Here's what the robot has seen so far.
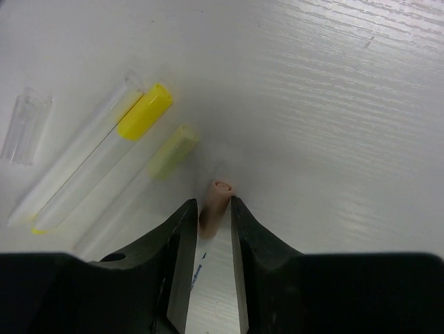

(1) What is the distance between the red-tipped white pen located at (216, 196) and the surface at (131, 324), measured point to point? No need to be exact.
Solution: 4 in
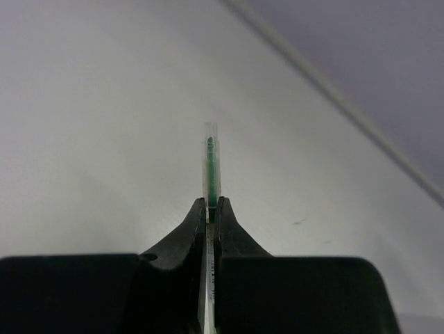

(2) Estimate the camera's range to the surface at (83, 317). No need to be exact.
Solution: It's roughly 1 in from the lens.
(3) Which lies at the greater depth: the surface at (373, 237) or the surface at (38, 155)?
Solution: The surface at (373, 237) sits farther back.
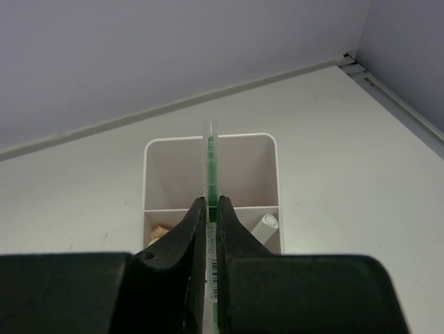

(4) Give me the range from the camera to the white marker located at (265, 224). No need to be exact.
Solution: It's roughly 7 in from the lens.
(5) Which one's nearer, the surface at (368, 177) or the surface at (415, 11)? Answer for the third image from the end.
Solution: The surface at (415, 11), by the look of it.
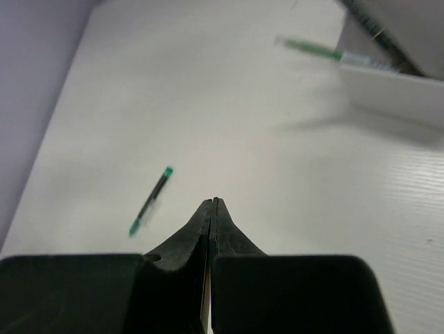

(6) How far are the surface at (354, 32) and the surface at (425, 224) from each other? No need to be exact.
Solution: Around 6 in.
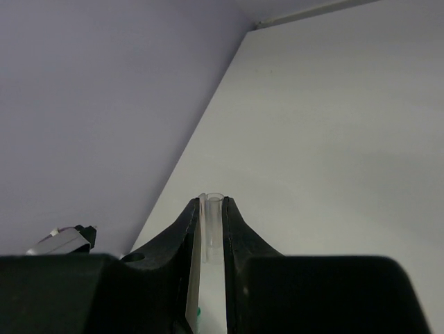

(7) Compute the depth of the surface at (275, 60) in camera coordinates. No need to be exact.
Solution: 24 in.
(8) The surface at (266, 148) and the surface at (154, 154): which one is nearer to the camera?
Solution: That would be the surface at (266, 148).
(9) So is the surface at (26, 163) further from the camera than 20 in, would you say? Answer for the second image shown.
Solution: No
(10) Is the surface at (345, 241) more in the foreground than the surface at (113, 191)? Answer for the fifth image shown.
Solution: Yes
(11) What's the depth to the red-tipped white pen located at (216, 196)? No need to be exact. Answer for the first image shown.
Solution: Somewhere near 6 in.
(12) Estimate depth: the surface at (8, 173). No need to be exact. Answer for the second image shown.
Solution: It's roughly 9 in from the lens.
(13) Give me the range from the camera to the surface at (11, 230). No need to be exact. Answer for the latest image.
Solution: Maybe 23 in.
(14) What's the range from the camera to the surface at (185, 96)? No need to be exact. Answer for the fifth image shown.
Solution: It's 28 in away.
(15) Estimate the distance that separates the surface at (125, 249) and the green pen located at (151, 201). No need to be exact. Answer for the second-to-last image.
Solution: Straight line: 3 in.
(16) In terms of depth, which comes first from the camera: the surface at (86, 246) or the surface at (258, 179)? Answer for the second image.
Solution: I'd say the surface at (86, 246).
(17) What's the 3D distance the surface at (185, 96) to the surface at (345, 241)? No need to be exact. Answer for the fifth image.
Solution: Best guess: 21 in.
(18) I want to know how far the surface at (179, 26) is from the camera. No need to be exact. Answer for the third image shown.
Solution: Roughly 15 in.
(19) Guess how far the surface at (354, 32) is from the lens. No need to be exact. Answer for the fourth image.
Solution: It's 8 in away.
